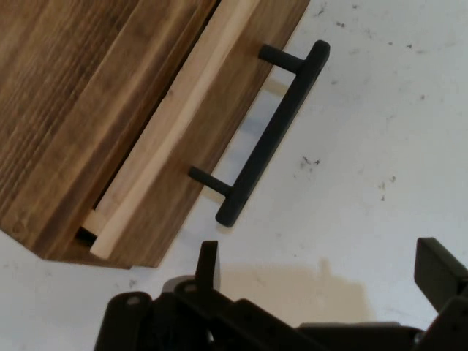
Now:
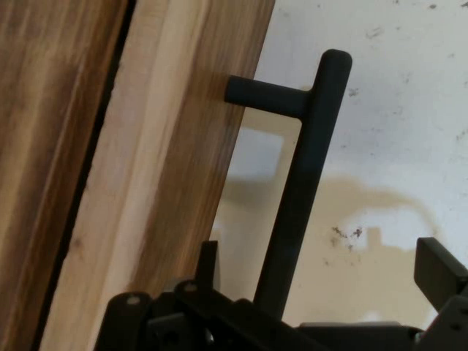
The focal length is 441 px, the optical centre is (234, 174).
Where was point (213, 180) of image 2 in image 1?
[239, 106]
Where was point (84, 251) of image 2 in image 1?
[173, 97]
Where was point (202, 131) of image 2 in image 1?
[243, 65]
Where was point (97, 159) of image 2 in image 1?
[190, 57]
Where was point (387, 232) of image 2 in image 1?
[335, 165]
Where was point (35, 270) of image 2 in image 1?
[151, 95]
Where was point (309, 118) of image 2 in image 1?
[300, 73]
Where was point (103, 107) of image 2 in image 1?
[200, 32]
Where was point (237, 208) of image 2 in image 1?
[248, 136]
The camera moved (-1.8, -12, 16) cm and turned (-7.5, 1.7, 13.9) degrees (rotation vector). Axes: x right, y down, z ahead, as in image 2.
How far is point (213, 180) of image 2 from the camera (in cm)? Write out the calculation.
Match in image 1: (239, 106)
Lens distortion: small
Corrected for the turn = (239, 106) rotated by (7.5, -1.7, -13.9) degrees = (202, 48)
Disparity in y = 48 − 180 = -132 px
Pixels from centre = 48 − 174 = -126 px
Depth = (focal length × move down − pixels from centre × move ahead) / disparity = (441 × (-12) − (-126) × 16) / (-132) = (-5292 − (-2016)) / (-132) = -3276 / (-132) = 24.8 cm
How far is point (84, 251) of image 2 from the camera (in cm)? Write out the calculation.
Match in image 1: (173, 97)
Lens distortion: small
Corrected for the turn = (173, 97) rotated by (7.5, -1.7, -13.9) degrees = (133, 55)
Disparity in y = 55 − 251 = -196 px
Pixels from centre = 55 − 174 = -119 px
Depth = (focal length × move down − pixels from centre × move ahead) / disparity = (441 × (-12) − (-119) × 16) / (-196) = (-5292 − (-1904)) / (-196) = -3388 / (-196) = 17.3 cm
